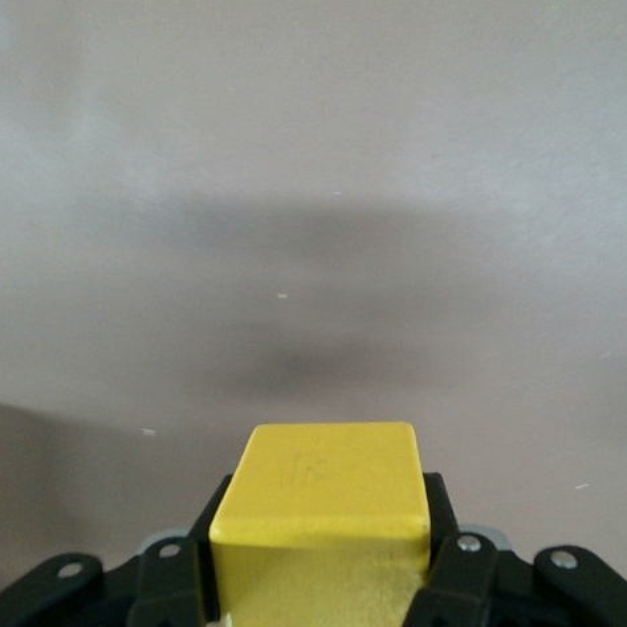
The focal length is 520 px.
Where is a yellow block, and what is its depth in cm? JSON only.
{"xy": [320, 530], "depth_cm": 11.0}
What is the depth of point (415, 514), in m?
0.11
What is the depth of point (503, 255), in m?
0.32
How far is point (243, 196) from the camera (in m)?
0.34
